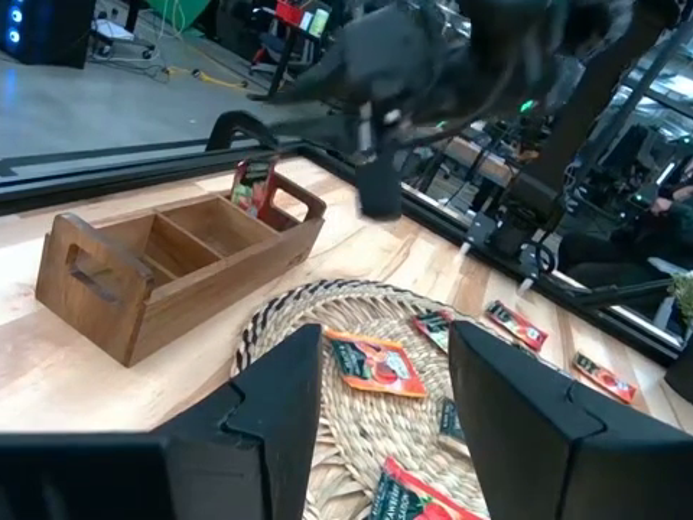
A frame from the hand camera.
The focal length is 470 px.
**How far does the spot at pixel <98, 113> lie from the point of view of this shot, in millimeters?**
Depth: 2852 mm.

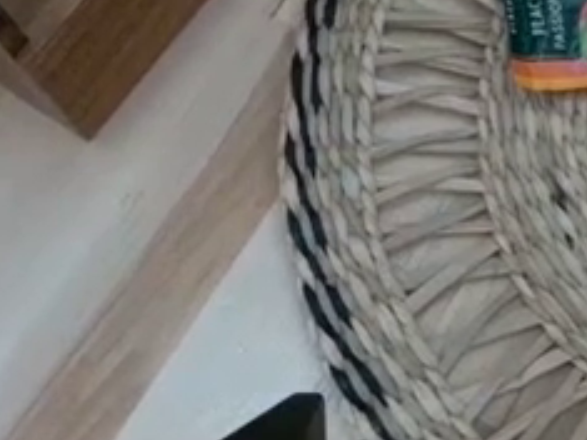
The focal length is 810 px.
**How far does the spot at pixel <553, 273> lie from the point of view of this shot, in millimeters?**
Depth: 243 mm.

